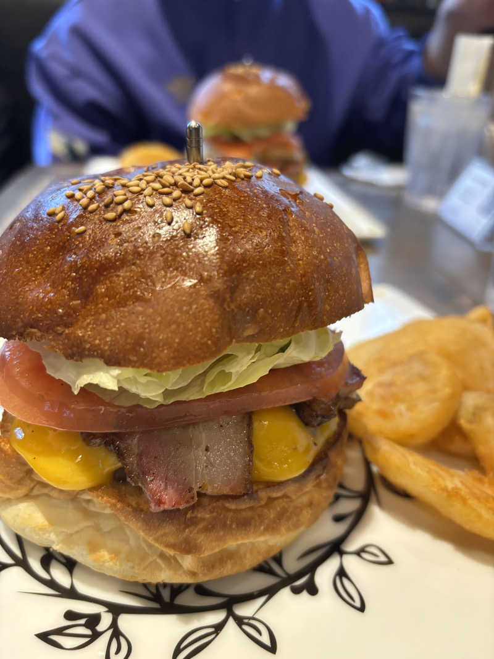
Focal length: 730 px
the metal skewer pick near <194, 142> grip opening = 0.5 cm
the second burger in background near <253, 116> grip opening = 9.9 cm
more distant: the lettuce leaf near <187, 377> or the second burger in background near <253, 116> = The second burger in background
estimated depth of the melted cheddar cheese near <99, 464> = 22.1 cm
